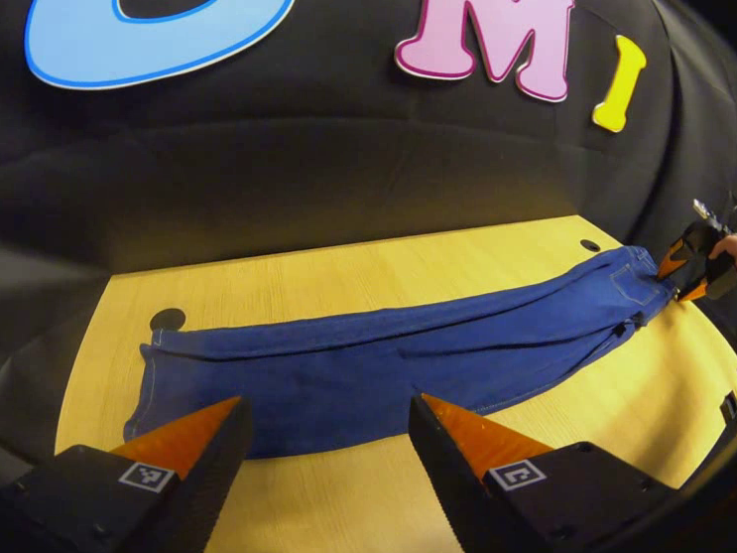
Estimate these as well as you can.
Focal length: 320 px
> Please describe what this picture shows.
A pair of folded blue jeans is stretched out lengthwise in front of a black backdrop bearing colourful letters, with black and orange gripper fingers in the foreground and another gripper at the right by the waist end of the jeans.
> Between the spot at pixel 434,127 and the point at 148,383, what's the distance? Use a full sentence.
distance from the spot at pixel 434,127 to the point at 148,383 is roughly 50.2 cm
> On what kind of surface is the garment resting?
It is resting on a light-coloured wooden tabletop.
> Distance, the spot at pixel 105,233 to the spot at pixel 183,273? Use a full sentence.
The real-world distance between the spot at pixel 105,233 and the spot at pixel 183,273 is approximately 14.7 cm.
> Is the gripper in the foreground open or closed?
It is open.
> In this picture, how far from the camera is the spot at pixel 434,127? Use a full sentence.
Looking through the camera, the spot at pixel 434,127 is about 36.9 cm away.
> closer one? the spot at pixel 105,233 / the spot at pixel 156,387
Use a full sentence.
In the comparison between the spot at pixel 105,233 and the spot at pixel 156,387, the closer to the camera is the spot at pixel 156,387.
